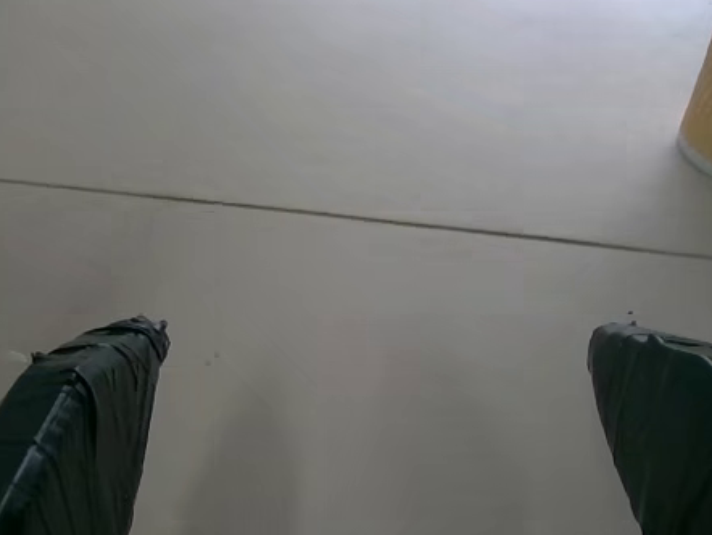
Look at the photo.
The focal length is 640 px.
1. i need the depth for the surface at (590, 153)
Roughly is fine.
Around 25cm
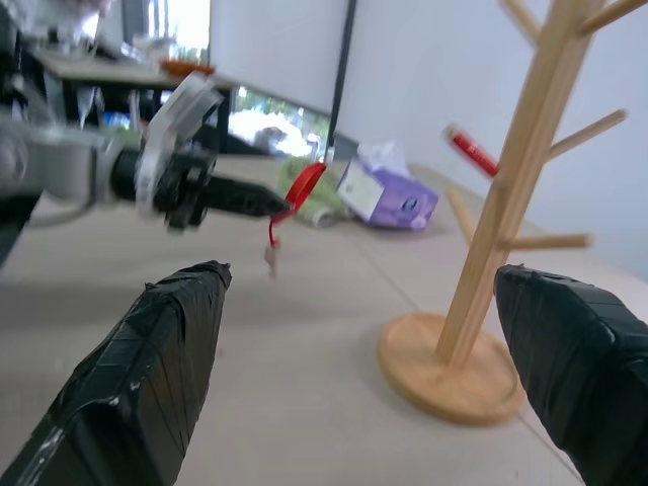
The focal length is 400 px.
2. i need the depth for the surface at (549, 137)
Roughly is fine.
Around 28cm
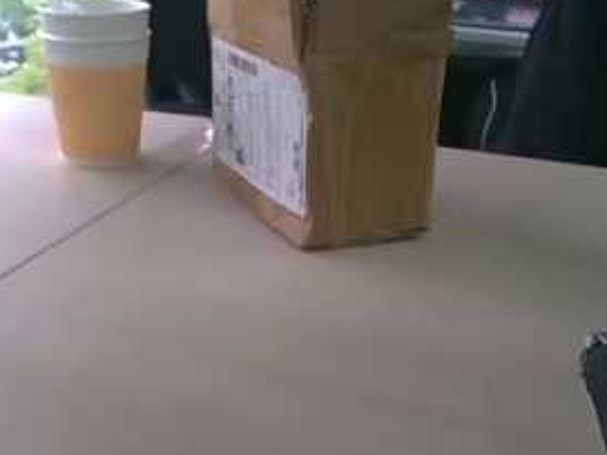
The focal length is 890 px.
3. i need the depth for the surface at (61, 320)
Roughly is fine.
Around 37cm
